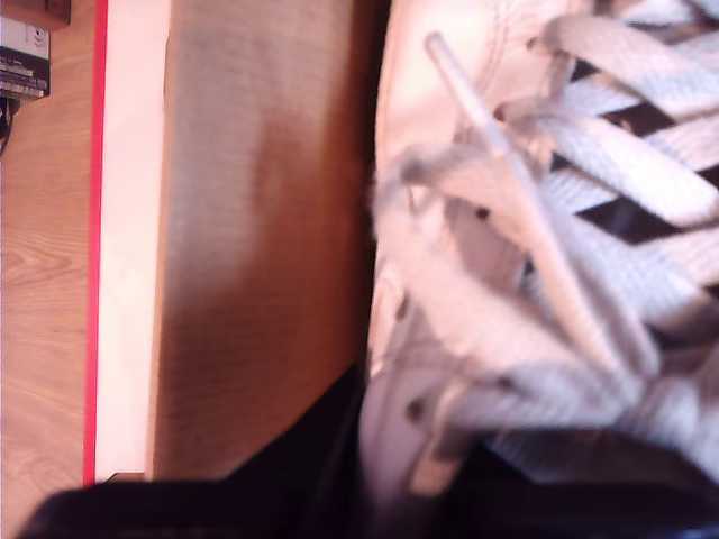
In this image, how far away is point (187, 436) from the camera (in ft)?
0.397

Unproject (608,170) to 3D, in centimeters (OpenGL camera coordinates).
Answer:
(4.9, 2.0, -10.5)

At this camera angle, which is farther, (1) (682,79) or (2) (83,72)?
(2) (83,72)

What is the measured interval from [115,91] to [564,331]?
0.907ft

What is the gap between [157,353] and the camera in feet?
0.384

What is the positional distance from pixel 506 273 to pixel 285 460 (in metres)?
0.051

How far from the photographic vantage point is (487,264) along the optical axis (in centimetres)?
9.6

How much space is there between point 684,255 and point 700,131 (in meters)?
0.027

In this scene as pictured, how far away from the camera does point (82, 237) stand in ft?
1.223

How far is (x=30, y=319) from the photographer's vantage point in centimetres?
42.5

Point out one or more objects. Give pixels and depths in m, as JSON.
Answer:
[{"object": "white shoe", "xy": [539, 225], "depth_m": 0.099}]

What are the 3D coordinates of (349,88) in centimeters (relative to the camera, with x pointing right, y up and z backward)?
(-0.5, 5.4, -15.1)

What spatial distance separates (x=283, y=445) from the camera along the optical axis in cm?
8.8

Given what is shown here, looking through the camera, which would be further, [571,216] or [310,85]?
[310,85]

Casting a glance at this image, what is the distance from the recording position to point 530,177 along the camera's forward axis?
0.105 metres

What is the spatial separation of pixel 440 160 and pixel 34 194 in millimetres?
421

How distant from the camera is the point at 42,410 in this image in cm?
41.7

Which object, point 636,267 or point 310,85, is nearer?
point 636,267
